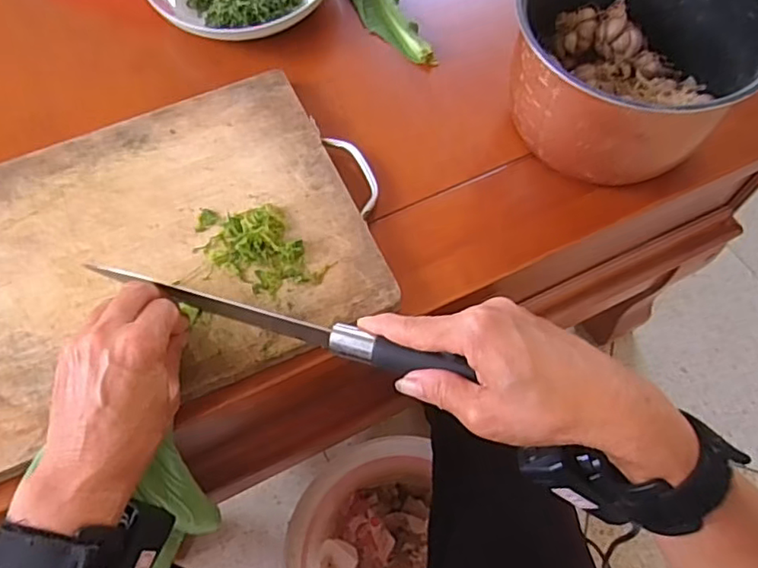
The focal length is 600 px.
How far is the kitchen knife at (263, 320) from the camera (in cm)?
36.3
